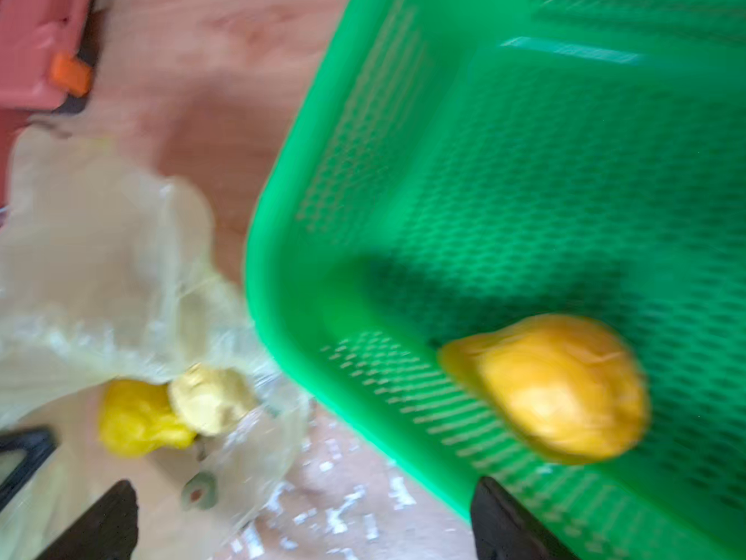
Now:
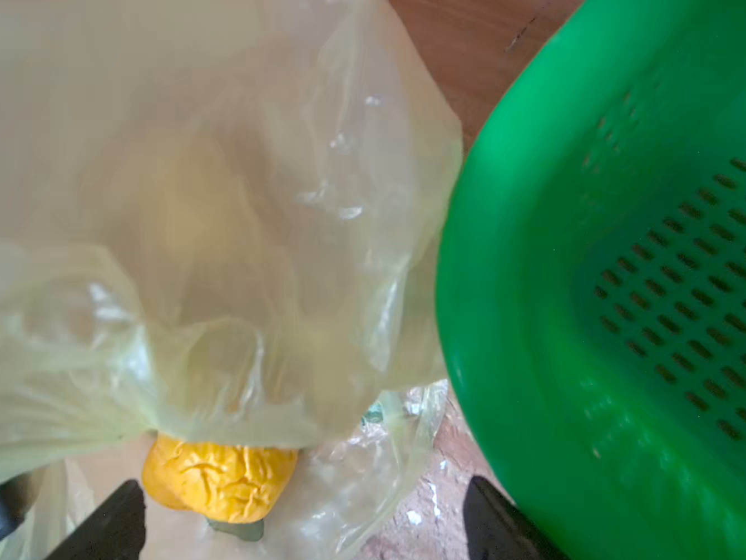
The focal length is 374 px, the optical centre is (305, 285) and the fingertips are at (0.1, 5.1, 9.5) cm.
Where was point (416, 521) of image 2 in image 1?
[328, 468]
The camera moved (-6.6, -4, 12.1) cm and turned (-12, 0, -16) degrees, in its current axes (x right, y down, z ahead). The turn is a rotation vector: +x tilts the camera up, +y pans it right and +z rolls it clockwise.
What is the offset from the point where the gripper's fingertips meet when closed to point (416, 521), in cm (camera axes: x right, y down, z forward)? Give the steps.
Same point in image 1: (328, 468)
Lens distortion: small
Corrected for the turn = (328, 468) rotated by (12, 0, 16) degrees = (289, 379)
Shift in y = 379 - 521 = -142 px
Pixels from centre = 379 - 285 = 94 px
Depth = (focal length * move down - pixels from centre * move ahead) / shift = (374 * (-4) - 94 * 12.1) / (-142) = (-1496 - 1137.4) / (-142) = -2633.4 / (-142) = 18.5 cm
Right of the camera ~ 5.5 cm
Down from the camera ~ 10.8 cm
Offset = (right, down, depth) - fingertips = (5.5, 10.8, 18.5) - (0.1, 5.1, 9.5) = (5.4, 5.7, 9.0) cm
Would closing now pinch that exact spot? no
